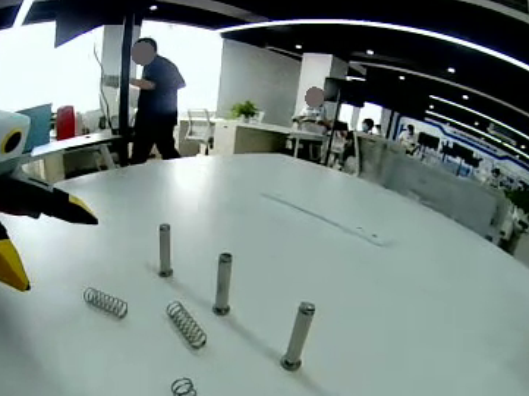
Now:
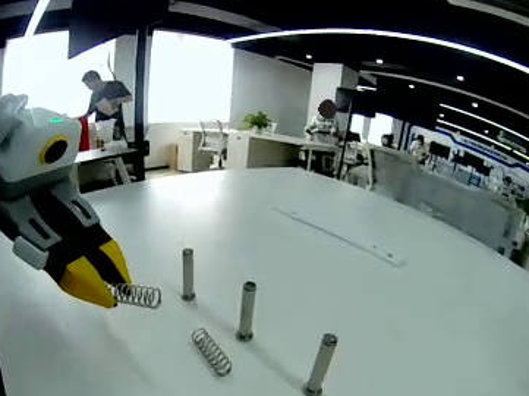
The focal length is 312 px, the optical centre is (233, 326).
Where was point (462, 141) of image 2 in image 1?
[451, 133]
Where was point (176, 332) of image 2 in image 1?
[152, 307]
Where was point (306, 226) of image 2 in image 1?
[290, 208]
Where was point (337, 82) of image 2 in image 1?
[326, 72]
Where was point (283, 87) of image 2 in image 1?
[272, 77]
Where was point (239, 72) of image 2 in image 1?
[228, 62]
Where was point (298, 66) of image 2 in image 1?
[287, 56]
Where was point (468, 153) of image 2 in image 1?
[457, 144]
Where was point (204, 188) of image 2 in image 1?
[188, 173]
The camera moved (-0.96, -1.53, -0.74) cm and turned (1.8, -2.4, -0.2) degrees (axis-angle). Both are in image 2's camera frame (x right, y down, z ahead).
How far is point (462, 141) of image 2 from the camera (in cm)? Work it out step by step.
In image 1: (451, 133)
Lens distortion: too large to triangulate
Estimated depth ≈ 365.8 cm
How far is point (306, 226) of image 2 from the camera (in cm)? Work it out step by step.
In image 1: (290, 208)
Lens distortion: too large to triangulate
Estimated depth ≈ 57.8 cm
